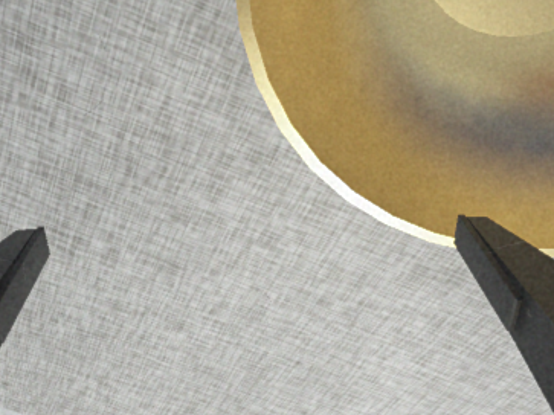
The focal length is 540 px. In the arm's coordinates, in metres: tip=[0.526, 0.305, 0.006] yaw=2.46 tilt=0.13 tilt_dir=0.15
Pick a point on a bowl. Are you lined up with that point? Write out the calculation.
Bowl: at (493, 12)
Going straight down, the gripper lands at: (267, 75)
Gap right in the image ~ 0.067 m
Gap up in the image ~ 0.022 m
Image right, in the arm's axes = (cos(yaw), sin(yaw)) = (cos(2.46), sin(2.46)) = (-0.777, 0.630)
Image up, in the arm's axes = (-sin(yaw), cos(yaw)) = (-0.630, -0.777)
Move = gap right * image right + gap up * image up = 0.067 * (-0.777, 0.630) + 0.022 * (-0.630, -0.777) = (-0.066, 0.025) m
Goal = tip + move = (0.526, 0.305) + (-0.066, 0.025) = (0.460, 0.330) m
Length of the move = sqrt((-0.066)**2 + 0.025**2) = 0.071 m
Lined up (within 0.02 m)? 0.071 >= 0.02, so no
